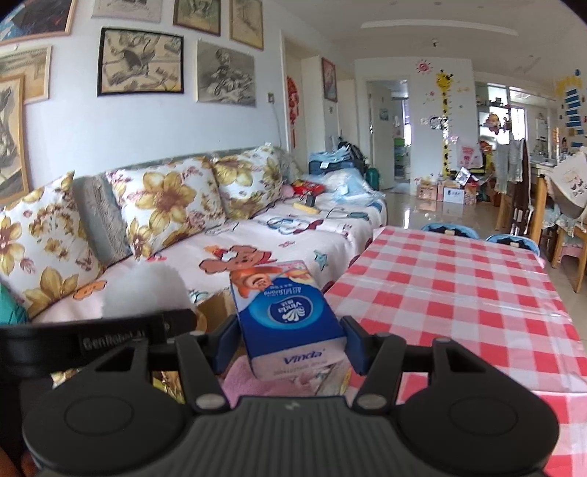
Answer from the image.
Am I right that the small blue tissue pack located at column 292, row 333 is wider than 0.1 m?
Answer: nope
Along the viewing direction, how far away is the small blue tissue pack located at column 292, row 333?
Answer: Relative to the camera, the small blue tissue pack located at column 292, row 333 sits at a depth of 11.5 cm.
